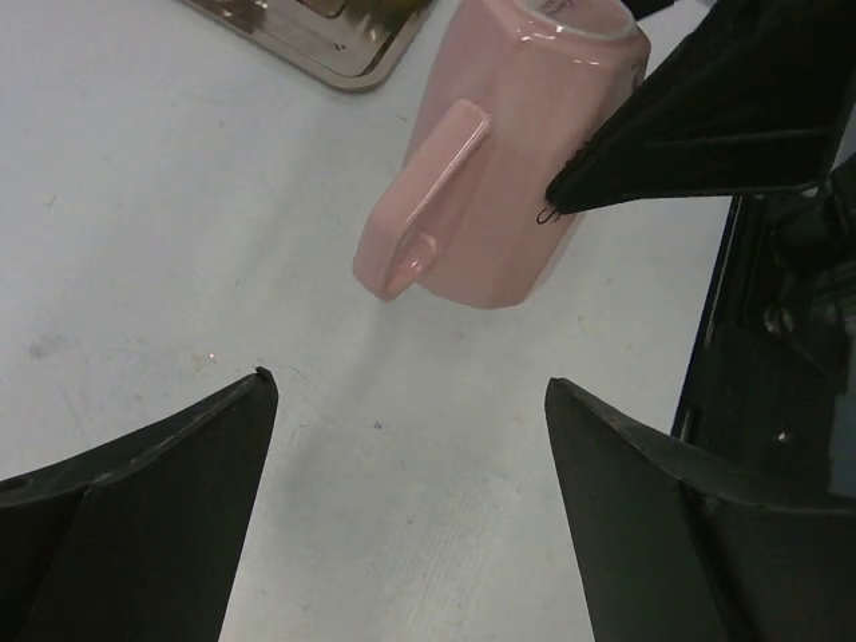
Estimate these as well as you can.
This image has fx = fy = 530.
To bring the tool in line with the pink faceted mug, nudge it right.
The straight-line distance between the gripper tips and the handle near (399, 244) is 0.052 m.
